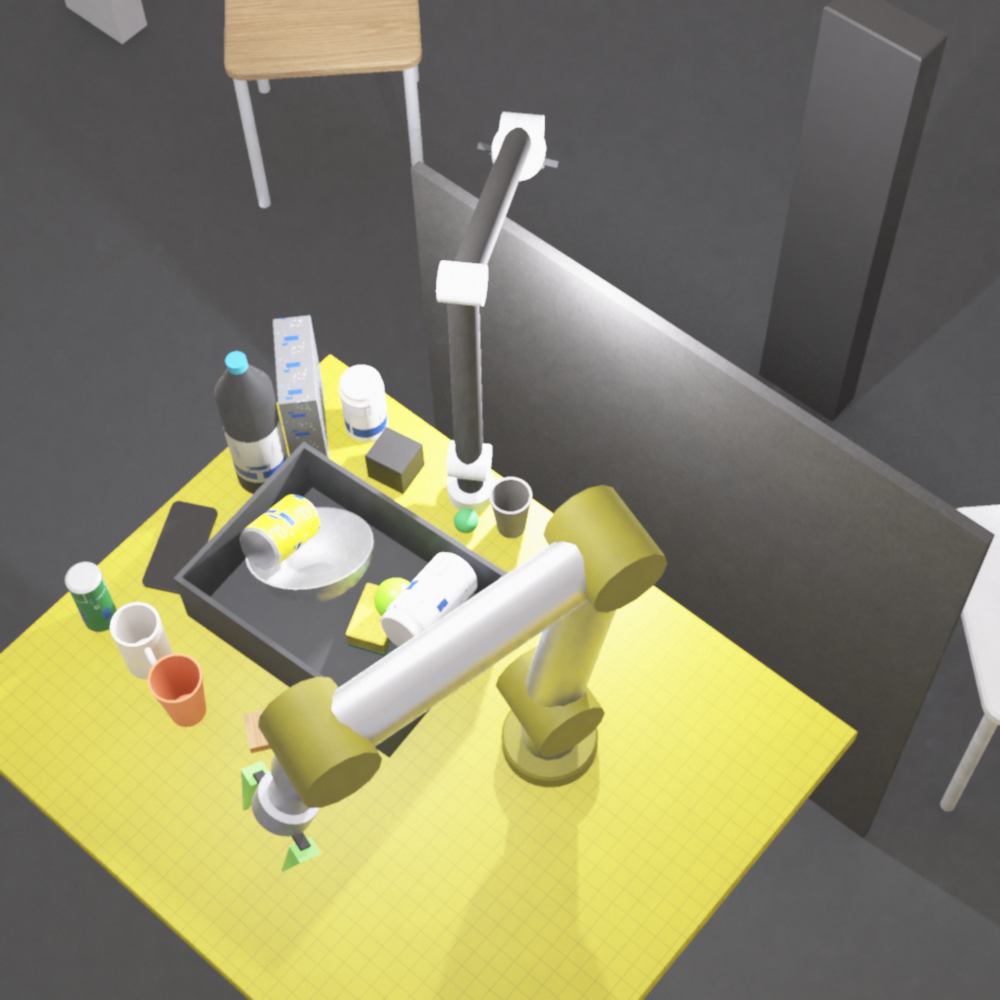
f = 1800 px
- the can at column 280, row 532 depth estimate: 9 feet.
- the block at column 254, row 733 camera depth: 9 feet.
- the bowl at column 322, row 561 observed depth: 9 feet.
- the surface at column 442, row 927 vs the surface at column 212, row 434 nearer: The surface at column 442, row 927.
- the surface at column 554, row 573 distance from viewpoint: 7 feet.
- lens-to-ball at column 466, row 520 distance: 9 feet.
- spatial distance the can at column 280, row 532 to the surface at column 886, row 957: 5 feet.
